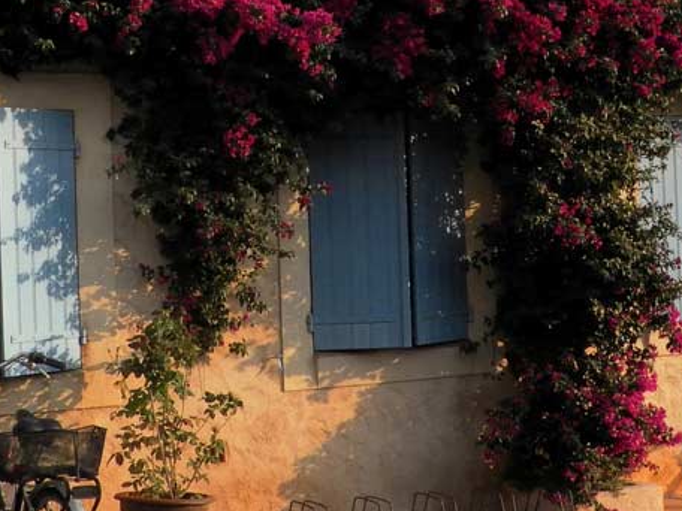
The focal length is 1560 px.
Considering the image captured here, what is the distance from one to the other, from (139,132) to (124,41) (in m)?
0.60

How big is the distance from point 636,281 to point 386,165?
1.69 meters

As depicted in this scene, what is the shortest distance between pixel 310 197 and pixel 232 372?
1.14 metres

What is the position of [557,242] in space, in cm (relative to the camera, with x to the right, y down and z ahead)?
(131, -8, 945)

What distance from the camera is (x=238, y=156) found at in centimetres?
869

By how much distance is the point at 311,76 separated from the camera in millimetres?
8808

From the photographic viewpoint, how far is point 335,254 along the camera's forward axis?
9548mm

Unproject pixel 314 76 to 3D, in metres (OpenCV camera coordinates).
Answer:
(-0.15, -1.00, 8.71)

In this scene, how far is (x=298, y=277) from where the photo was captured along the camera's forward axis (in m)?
9.42

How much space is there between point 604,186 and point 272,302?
2.15 metres

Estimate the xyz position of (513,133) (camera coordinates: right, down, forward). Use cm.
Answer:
(104, -73, 932)

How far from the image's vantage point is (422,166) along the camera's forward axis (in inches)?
387

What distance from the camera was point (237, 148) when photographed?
8661mm

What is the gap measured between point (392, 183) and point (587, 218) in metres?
1.23

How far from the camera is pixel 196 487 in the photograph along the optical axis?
29.7 ft

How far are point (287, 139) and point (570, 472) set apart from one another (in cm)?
257

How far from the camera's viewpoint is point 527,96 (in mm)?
9262

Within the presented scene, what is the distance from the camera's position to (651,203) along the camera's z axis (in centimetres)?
989
